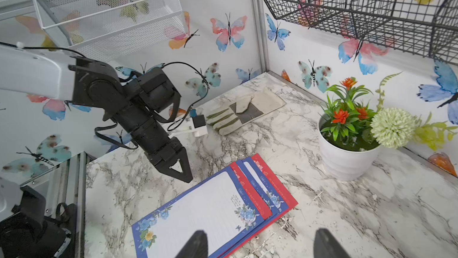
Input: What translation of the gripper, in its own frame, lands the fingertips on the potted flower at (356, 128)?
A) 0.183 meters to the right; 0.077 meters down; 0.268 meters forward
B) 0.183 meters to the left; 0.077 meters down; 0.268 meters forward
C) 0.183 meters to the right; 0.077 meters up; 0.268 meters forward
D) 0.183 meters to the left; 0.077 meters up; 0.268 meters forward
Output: A
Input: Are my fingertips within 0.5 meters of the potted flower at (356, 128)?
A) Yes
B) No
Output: A
